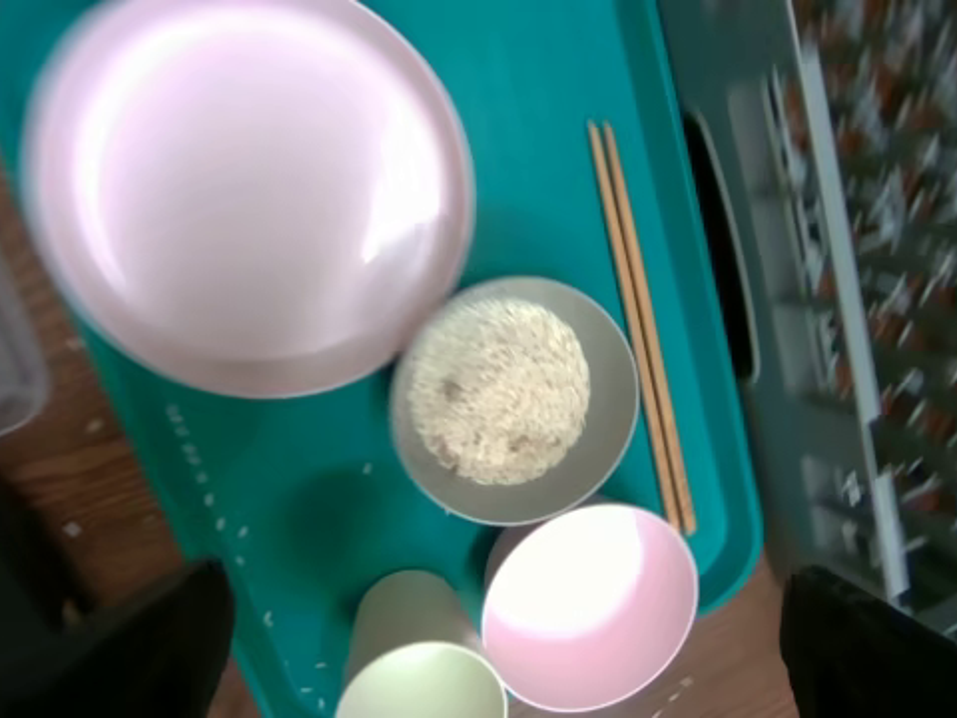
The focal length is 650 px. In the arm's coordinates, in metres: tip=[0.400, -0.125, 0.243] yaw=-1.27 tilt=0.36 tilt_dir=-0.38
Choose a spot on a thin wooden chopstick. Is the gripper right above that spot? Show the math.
Thin wooden chopstick: at (595, 136)
Where the gripper would land: (398, 344)
Error right in the image ≈ 0.102 m
Error up in the image ≈ 0.105 m
Image right, in the arm's axes = (cos(yaw), sin(yaw)) = (cos(-1.27), sin(-1.27)) = (0.296, -0.955)
Image up, in the arm's axes = (-sin(yaw), cos(yaw)) = (0.955, 0.296)
Move = error right × image right + error up × image up = 0.102 × (0.296, -0.955) + 0.105 × (0.955, 0.296) = (0.130, -0.066) m
Target = tip + move = (0.400, -0.125) + (0.130, -0.066) = (0.530, -0.191) m
Distance to move = √(0.130² + (-0.066)²) = 0.146 m
Lined up (within 0.02 m)? 0.146 ≥ 0.02, so no
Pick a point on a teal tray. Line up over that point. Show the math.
Teal tray: at (280, 469)
Where the gripper would land: (398, 344)
Error right in the image ≈ -0.061 m
Error up in the image ≈ -0.066 m
Image right, in the arm's axes = (cos(yaw), sin(yaw)) = (cos(-1.27), sin(-1.27)) = (0.296, -0.955)
Image up, in the arm's axes = (-sin(yaw), cos(yaw)) = (0.955, 0.296)
Move = error right × image right + error up × image up = -0.061 × (0.296, -0.955) + (-0.066) × (0.955, 0.296) = (-0.081, 0.039) m
Target = tip + move = (0.400, -0.125) + (-0.081, 0.039) = (0.319, -0.086) m
Distance to move = √((-0.081)² + 0.039²) = 0.090 m
Already lined up (within 0.02 m)? 0.090 ≥ 0.02, so no
